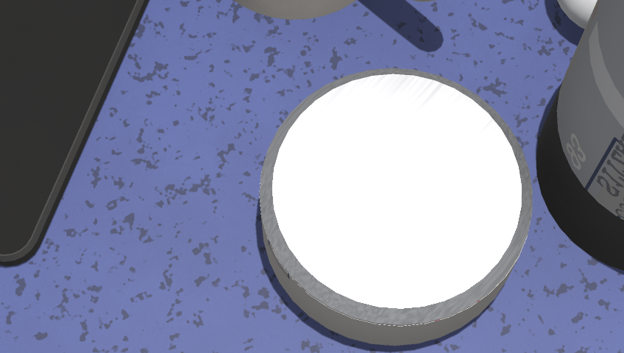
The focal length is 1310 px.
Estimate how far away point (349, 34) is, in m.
0.46
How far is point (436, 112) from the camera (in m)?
0.41
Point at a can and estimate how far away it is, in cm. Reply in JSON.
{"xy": [394, 205], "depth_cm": 40.2}
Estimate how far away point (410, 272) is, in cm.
39.5
